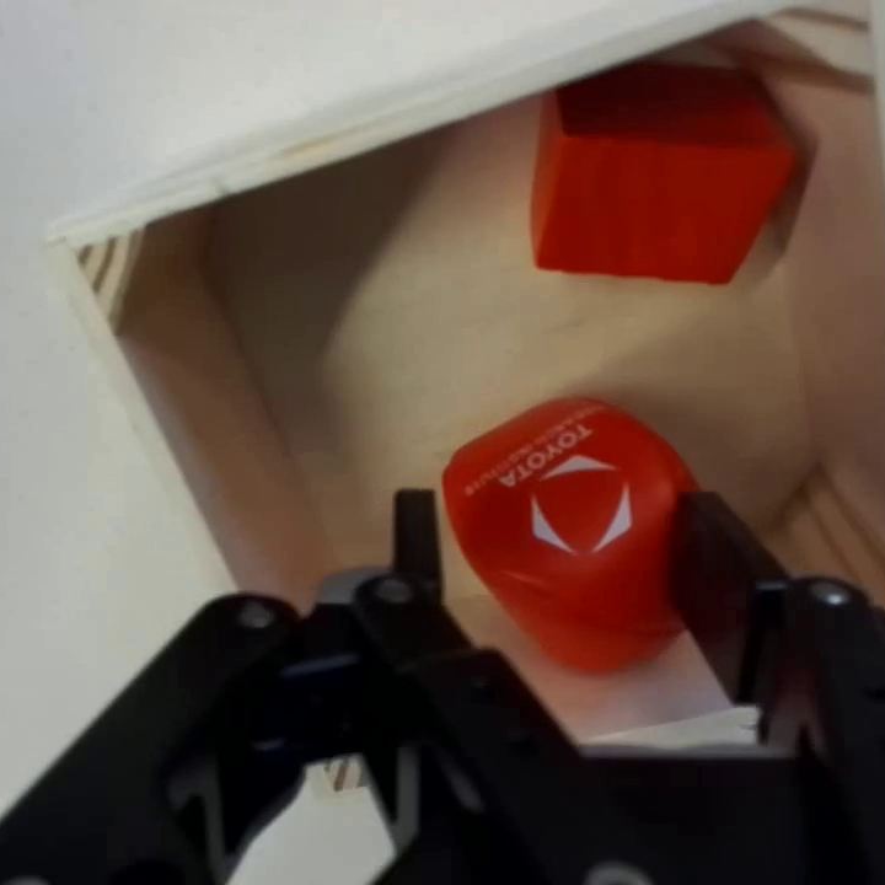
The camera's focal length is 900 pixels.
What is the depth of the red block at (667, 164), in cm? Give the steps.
Real span ≈ 4.1 cm
Edges: (658, 280), (676, 63)
Span in the image = √((676 - 658)² + (280 - 63)²) = 218 px
Distance = focal length × real span / span in the image = 900 × 4.1 / 218 = 16.9 cm
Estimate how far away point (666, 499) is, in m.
0.174
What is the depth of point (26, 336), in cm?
22.0
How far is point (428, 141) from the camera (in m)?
0.192
